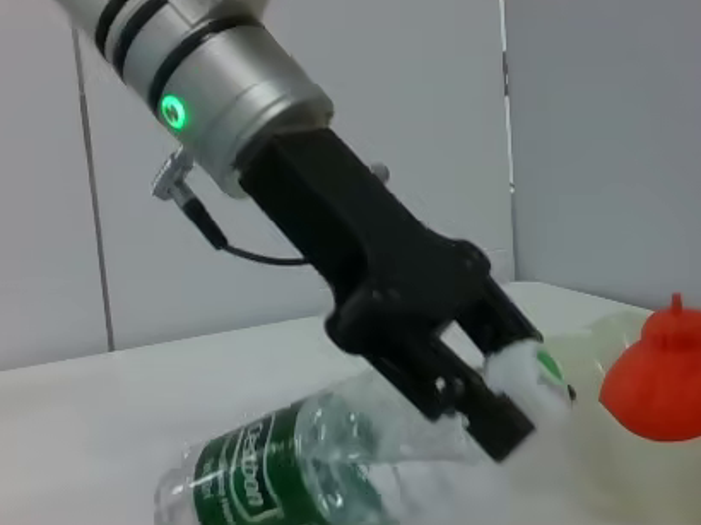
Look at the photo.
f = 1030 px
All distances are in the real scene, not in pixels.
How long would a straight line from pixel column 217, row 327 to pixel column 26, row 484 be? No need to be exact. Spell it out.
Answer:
Thirty-five centimetres.
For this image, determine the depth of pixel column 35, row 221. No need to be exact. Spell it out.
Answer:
Eighty-six centimetres.
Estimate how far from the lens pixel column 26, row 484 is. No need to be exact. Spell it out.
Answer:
Sixty centimetres.
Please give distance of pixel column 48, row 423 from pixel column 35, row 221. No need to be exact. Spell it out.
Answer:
Twenty-one centimetres.
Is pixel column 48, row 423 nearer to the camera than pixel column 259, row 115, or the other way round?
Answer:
Pixel column 259, row 115.
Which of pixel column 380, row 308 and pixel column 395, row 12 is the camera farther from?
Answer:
Pixel column 395, row 12.
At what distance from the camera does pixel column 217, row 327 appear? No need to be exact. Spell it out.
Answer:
Ninety-four centimetres.
